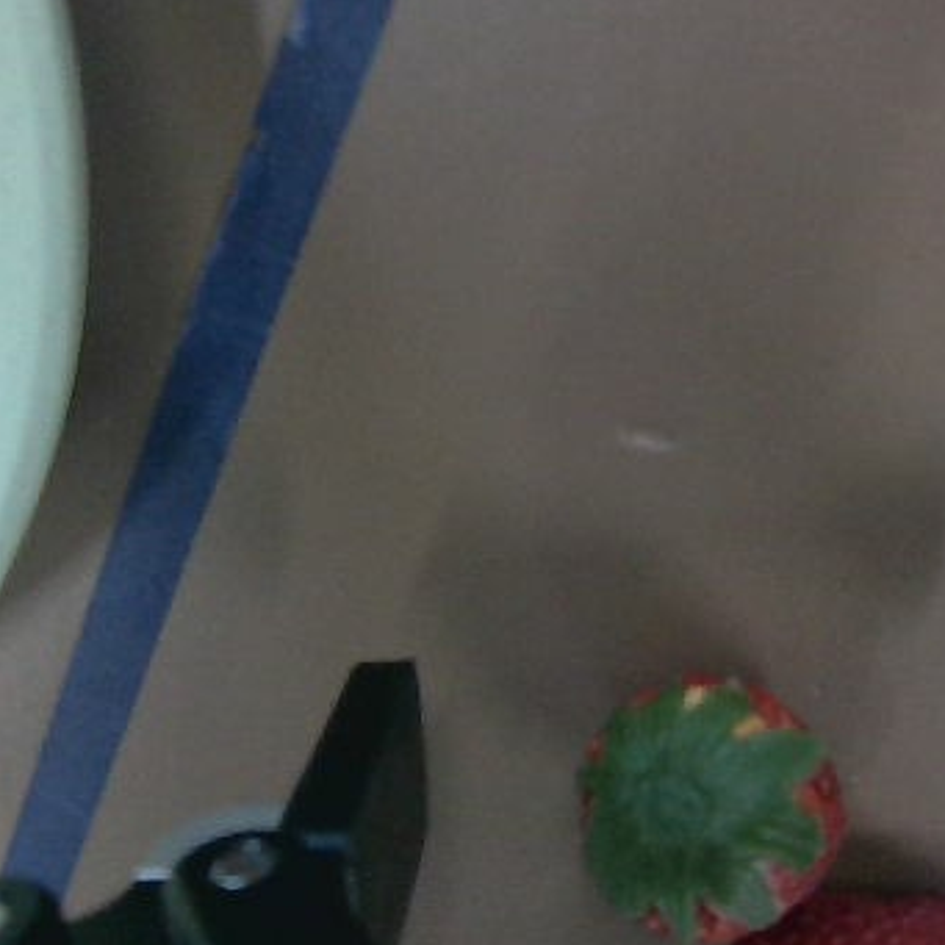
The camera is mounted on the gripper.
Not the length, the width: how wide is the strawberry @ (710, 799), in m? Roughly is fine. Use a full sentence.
The estimated width of the strawberry @ (710, 799) is 0.03 m.
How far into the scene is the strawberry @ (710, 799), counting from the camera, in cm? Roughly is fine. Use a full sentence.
The strawberry @ (710, 799) sits 14 cm from the camera.
